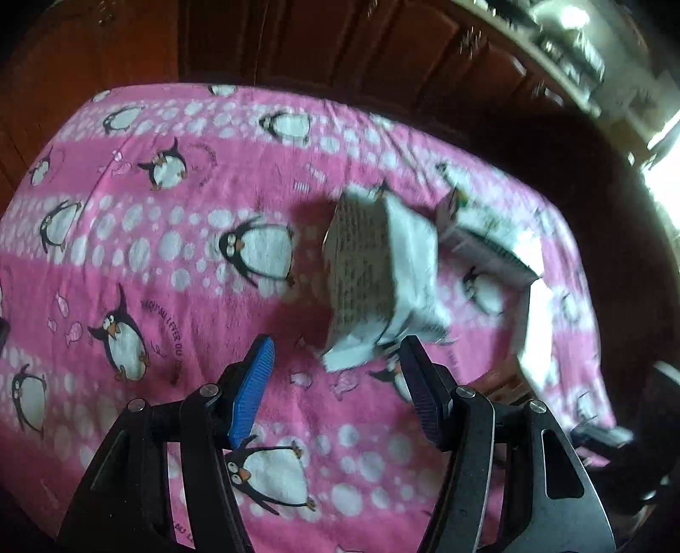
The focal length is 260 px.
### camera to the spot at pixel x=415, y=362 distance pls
0.099 meters

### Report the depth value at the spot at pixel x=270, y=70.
0.841 meters

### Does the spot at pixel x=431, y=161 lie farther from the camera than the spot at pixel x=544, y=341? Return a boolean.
True

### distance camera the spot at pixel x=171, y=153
0.174 meters

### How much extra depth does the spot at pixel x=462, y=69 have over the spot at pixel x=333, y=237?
0.587 meters

